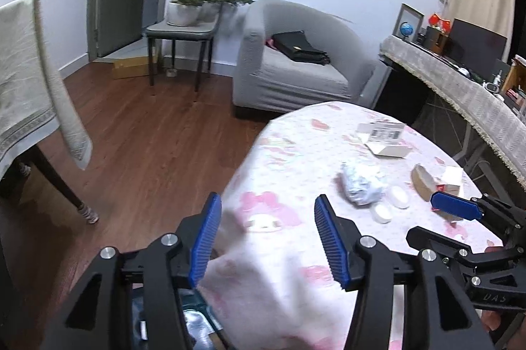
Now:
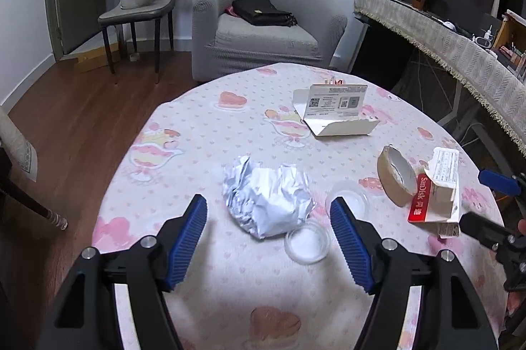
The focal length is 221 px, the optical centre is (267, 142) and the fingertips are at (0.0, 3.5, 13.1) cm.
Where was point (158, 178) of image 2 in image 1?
[290, 169]
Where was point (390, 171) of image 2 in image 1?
[421, 179]
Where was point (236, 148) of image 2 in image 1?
[332, 156]
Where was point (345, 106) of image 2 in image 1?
[391, 137]
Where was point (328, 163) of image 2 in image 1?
[384, 171]
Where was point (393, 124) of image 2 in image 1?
[418, 153]
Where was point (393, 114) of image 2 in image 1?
[418, 146]
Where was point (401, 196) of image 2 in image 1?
[428, 195]
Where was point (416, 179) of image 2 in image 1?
[435, 187]
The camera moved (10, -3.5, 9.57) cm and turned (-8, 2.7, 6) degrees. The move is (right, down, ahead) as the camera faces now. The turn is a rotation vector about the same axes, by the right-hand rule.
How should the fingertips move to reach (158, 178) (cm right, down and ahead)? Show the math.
Same point in image 1: (290, 169)
Lens distortion: too large to triangulate
Depth by eye: about 15.5 cm
Right of the camera: about -8.5 cm
Down from the camera: about 2.8 cm
From the fingertips = (right, down, depth) - fingertips = (-8.5, 2.8, 15.5) - (0.0, 3.5, 13.1) = (-8.5, -0.7, 2.4) cm
Between the fingers? no
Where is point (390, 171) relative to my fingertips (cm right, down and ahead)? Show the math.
Same point in image 1: (421, 179)
Lens distortion: noticeable, but triangulation still works here
Corrected for the turn = (421, 179) rotated by (8, -2.7, -6) degrees = (406, 132)
Parallax in y = 132 - 171 = -39 px
Pixels from centre = 132 - 142 = -10 px
Depth = (focal length * move down - pixels from centre * move ahead) / parallax = (221 * (-3.5) - (-10) * 9.57) / (-39) = (-773.5 - (-95.7)) / (-39) = -677.8 / (-39) = 17.4 cm
Right of the camera: about 11.0 cm
Down from the camera: about 2.6 cm
From the fingertips = (right, down, depth) - fingertips = (11.0, 2.6, 17.4) - (0.0, 3.5, 13.1) = (11.0, -0.9, 4.3) cm
Between the fingers? no
